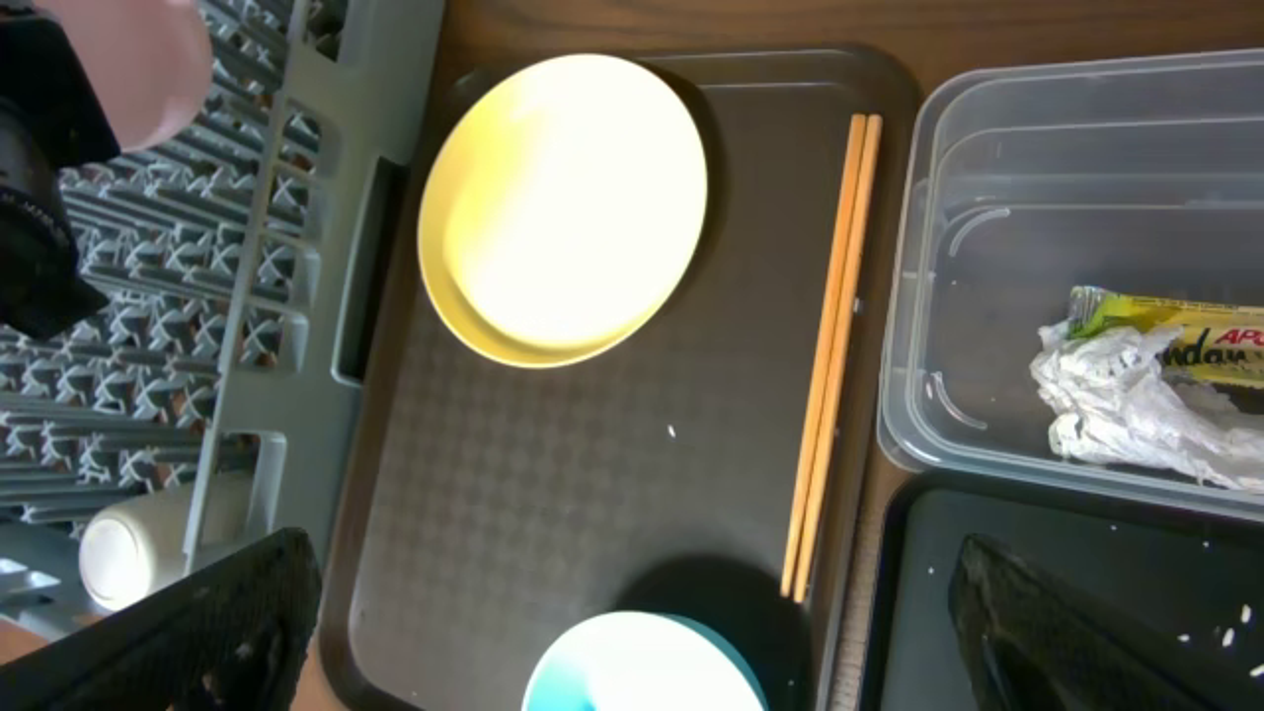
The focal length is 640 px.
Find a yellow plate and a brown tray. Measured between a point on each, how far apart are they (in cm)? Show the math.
Yellow plate: at (563, 204), depth ≈ 38.4 cm
Brown tray: at (538, 514), depth ≈ 36.2 cm
Difference across the image ≈ 18.0 cm
Depth difference = 38.4 - 36.2 = 2.2 cm
Straight-line distance = sqrt(difference across the image^2 + depth difference^2) = sqrt(18.0^2 + 2.2^2) = 18.1 cm
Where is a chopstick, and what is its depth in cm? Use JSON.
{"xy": [858, 220], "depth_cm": 31.4}
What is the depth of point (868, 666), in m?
0.283
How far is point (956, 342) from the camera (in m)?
0.292
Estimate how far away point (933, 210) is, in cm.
29.7
